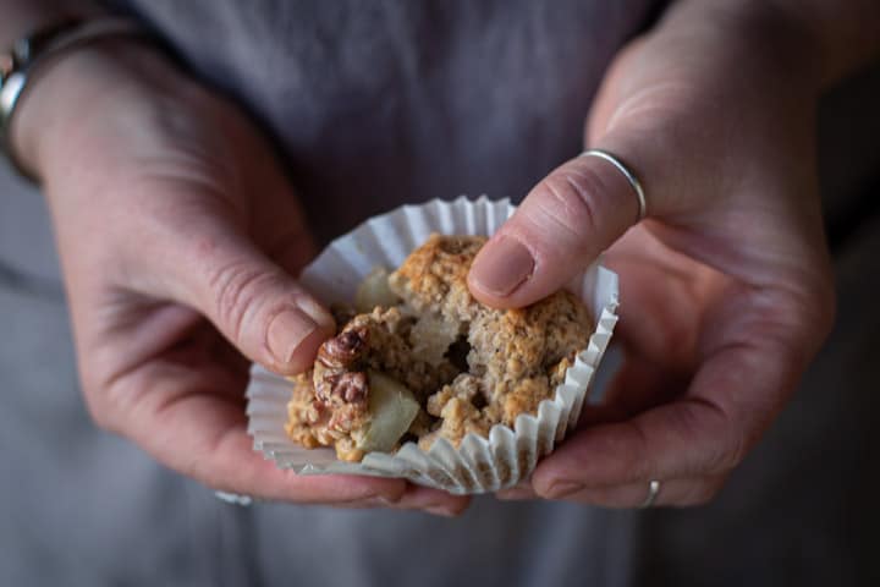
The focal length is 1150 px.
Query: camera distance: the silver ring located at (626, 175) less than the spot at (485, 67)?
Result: yes
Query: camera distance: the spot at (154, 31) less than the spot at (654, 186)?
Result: no
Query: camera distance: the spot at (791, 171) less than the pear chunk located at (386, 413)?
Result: no
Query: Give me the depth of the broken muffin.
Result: About 27 centimetres from the camera.
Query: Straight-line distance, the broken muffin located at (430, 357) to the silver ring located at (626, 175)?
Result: About 6 centimetres.
